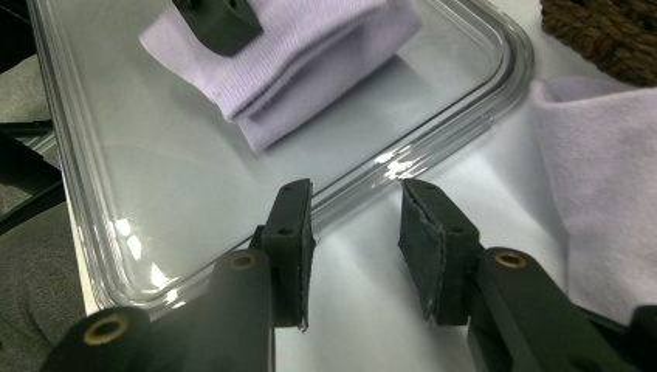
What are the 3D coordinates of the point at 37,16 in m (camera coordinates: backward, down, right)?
(-0.232, -0.117, -0.200)

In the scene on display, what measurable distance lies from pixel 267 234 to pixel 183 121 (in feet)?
0.39

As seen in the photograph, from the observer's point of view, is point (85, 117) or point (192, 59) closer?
point (192, 59)

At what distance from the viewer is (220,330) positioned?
1.97 inches

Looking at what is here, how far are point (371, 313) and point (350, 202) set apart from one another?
1.58 inches

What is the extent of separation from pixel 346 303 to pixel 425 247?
0.159 feet

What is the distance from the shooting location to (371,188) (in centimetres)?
12.8

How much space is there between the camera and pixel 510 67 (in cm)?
13.2

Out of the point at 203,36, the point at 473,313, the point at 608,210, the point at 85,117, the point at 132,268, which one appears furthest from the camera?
the point at 85,117

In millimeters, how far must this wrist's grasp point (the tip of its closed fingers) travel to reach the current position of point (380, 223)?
17

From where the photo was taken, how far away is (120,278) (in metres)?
0.14

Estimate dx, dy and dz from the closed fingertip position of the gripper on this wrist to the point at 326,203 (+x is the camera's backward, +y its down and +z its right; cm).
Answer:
(-1.8, 0.1, -0.9)

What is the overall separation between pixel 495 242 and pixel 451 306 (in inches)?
1.99

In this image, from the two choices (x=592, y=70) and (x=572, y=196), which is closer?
(x=572, y=196)

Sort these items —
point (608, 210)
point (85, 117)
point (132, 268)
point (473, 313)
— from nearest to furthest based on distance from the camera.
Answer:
point (473, 313) < point (608, 210) < point (132, 268) < point (85, 117)

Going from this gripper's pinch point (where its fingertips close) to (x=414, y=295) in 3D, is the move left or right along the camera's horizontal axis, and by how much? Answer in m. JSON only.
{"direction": "right", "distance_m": 0.020}

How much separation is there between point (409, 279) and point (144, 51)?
18.8 cm

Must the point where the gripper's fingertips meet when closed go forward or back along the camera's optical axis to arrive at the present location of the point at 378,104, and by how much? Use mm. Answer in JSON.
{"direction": "forward", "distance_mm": 29}

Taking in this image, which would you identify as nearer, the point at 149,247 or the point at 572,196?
the point at 572,196

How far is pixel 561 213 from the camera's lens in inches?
3.97

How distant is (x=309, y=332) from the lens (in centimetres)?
11.6

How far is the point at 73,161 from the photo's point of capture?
171 mm

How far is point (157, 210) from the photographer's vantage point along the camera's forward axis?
15.0cm

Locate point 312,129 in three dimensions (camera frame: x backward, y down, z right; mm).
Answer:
(-145, -24, -7)

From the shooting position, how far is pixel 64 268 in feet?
0.86

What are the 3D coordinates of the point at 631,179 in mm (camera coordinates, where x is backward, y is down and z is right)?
(-84, -2, 77)

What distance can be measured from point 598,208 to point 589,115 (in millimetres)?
25
